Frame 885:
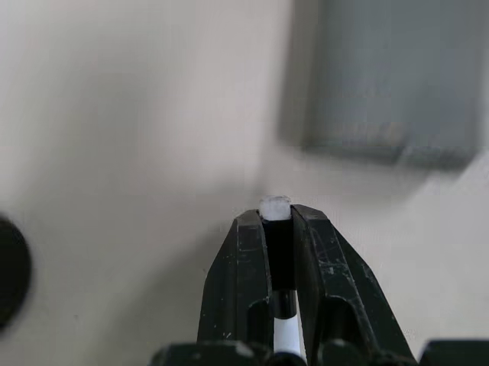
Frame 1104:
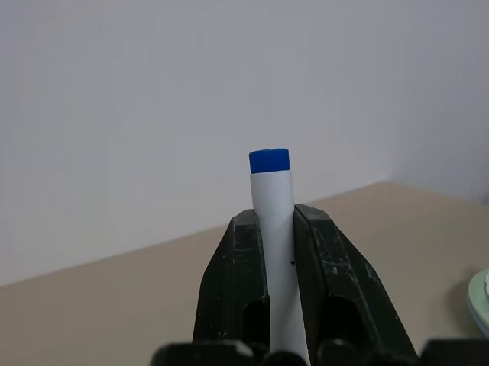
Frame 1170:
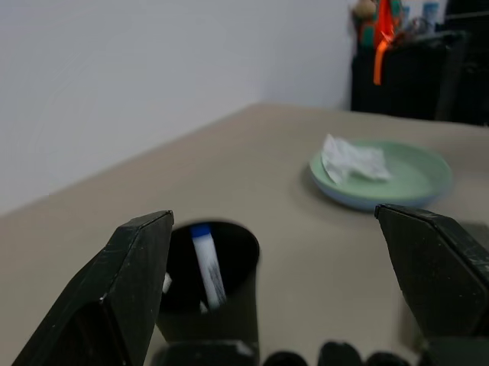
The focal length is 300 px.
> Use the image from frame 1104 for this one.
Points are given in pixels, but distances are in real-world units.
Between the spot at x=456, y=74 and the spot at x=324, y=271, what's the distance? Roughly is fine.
They're about 39 inches apart.
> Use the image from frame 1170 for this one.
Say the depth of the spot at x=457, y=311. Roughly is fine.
Estimated at 3 inches.
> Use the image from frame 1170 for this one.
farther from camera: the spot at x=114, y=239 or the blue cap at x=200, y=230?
The blue cap at x=200, y=230 is further.
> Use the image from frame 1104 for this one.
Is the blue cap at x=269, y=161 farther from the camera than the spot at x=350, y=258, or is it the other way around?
The farther one is the blue cap at x=269, y=161.
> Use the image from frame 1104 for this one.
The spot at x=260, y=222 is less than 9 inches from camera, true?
Yes.
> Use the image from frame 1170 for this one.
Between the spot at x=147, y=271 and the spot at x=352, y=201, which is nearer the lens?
That would be the spot at x=147, y=271.
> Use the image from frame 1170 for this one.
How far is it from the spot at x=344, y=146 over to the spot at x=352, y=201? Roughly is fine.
It's about 5 inches.
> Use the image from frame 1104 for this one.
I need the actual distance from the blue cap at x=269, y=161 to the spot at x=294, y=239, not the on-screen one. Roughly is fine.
It's about 1 inch.
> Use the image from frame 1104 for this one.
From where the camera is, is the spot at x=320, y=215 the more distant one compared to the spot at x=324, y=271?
Yes.
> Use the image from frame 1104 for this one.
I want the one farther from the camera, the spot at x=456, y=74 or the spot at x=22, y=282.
That would be the spot at x=456, y=74.
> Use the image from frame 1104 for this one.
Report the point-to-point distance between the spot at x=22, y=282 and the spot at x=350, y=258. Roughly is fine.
22 inches or so.
